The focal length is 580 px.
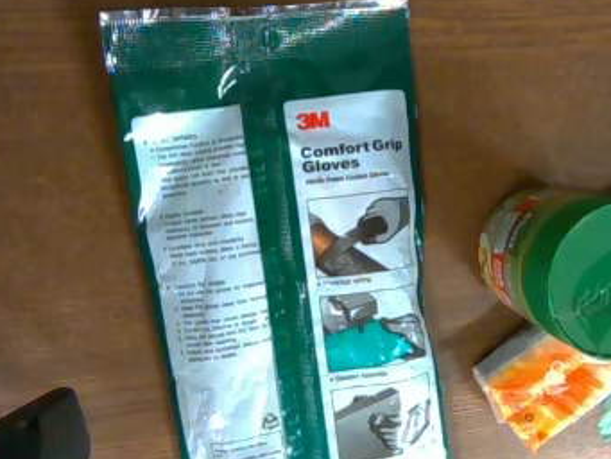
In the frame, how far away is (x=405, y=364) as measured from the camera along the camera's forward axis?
0.29 meters

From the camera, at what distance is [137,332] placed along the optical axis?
300mm

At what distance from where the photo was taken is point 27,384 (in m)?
0.30

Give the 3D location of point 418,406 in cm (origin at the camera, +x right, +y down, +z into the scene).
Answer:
(5.8, 9.0, 29.4)

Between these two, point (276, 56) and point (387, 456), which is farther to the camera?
point (387, 456)

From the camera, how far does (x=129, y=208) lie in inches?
11.49

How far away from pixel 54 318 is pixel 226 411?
0.09 metres

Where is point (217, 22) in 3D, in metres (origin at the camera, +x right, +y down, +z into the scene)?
(-0.039, -0.093, 0.267)

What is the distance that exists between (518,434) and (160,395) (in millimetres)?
183

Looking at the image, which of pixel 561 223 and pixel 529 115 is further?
pixel 529 115

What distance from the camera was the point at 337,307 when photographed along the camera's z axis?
286mm

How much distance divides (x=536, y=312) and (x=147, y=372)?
0.622 ft

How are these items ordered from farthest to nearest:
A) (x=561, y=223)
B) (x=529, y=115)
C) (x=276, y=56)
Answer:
1. (x=529, y=115)
2. (x=276, y=56)
3. (x=561, y=223)

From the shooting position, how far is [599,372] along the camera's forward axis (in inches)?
11.18

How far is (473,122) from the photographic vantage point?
29.3 centimetres

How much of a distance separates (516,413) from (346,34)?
0.21m

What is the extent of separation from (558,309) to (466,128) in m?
0.11

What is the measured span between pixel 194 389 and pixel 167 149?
114 millimetres

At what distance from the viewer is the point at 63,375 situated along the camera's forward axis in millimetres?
300

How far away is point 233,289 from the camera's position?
28.1 cm

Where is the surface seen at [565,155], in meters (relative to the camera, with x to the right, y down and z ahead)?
(0.140, -0.040, 0.297)

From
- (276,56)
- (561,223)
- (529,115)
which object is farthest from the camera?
(529,115)

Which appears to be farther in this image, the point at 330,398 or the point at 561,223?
the point at 330,398
